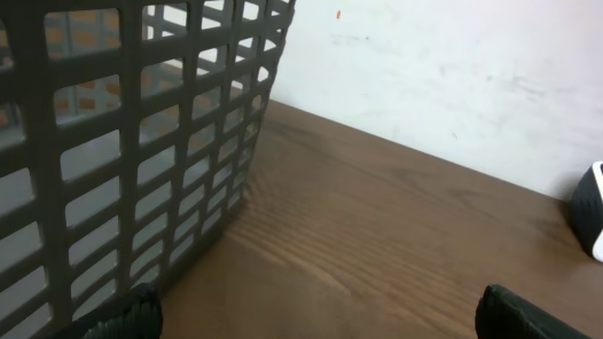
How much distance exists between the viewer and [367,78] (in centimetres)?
58.7

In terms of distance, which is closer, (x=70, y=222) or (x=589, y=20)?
(x=70, y=222)

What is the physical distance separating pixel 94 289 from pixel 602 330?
0.428 meters

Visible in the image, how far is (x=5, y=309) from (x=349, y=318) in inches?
8.81

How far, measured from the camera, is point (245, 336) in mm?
265

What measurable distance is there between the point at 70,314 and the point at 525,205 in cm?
54.3

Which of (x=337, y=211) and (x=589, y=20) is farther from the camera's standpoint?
(x=589, y=20)

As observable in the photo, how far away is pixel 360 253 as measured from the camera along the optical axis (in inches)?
14.15

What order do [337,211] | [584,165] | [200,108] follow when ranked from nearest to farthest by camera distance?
[200,108]
[337,211]
[584,165]

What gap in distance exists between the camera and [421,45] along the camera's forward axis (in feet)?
1.772

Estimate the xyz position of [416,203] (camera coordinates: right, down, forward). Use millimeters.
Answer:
(144, 42, 457)

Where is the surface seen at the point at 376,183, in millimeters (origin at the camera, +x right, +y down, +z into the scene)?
(97, 19, 476)

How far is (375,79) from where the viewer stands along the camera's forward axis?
58.4 centimetres

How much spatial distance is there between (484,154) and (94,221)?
56.9cm

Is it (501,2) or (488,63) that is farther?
(488,63)

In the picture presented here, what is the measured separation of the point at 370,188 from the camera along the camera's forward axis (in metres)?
0.462

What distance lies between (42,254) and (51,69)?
2.78 inches

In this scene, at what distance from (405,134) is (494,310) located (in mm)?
546

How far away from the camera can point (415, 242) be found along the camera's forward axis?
392 mm

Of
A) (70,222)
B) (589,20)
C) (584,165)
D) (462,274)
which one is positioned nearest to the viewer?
(70,222)

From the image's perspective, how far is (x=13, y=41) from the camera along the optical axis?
0.317ft

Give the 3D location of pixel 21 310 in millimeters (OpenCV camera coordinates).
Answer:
(-103, 52, 140)

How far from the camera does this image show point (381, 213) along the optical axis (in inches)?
16.61
